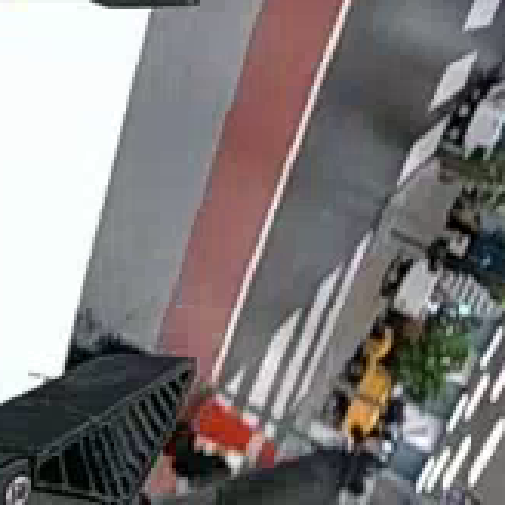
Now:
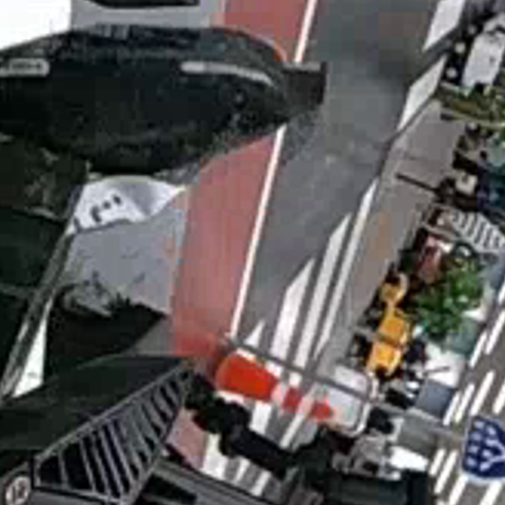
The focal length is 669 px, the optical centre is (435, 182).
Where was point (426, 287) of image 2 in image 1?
[410, 346]
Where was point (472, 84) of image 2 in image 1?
[473, 147]
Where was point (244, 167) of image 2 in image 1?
[241, 214]
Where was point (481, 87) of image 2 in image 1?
[482, 151]
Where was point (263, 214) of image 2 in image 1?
[257, 260]
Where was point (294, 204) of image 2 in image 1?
[287, 253]
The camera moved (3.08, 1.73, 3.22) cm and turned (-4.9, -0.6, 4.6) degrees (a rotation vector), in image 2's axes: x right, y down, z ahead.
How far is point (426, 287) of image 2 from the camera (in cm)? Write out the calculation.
In image 1: (410, 346)
Lens distortion: small
Without the rotation = (410, 346) rotated by (4.9, 0.6, -4.6) degrees = (428, 288)
Disparity in x = 428 − 426 = 2 px, too small to triangulate
Depth by eye ≈ 1131.8 cm
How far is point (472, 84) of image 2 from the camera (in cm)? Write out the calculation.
In image 1: (473, 147)
Lens distortion: small
Without the rotation = (473, 147) rotated by (4.9, 0.6, -4.6) degrees = (475, 86)
Disparity in x = 475 − 472 = 3 px, too small to triangulate
Depth by eye ≈ 936.8 cm
